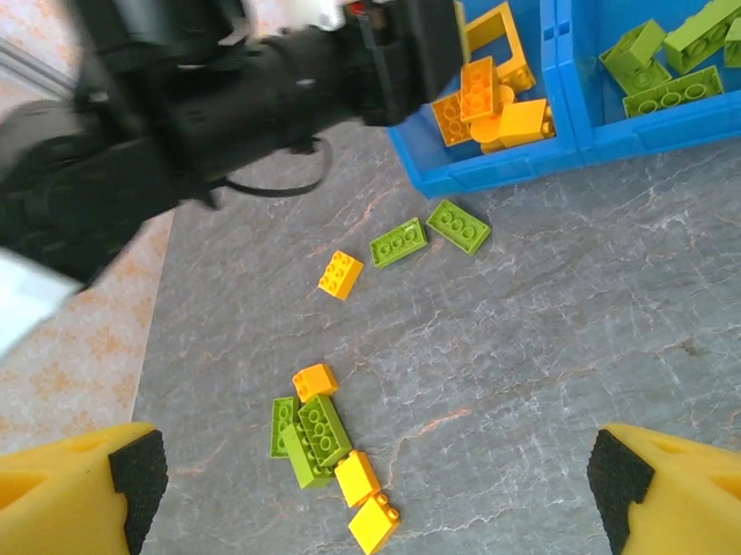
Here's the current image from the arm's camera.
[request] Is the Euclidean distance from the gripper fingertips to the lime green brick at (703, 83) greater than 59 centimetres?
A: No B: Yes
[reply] A
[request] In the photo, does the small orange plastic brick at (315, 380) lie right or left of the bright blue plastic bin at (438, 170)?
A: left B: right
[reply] A
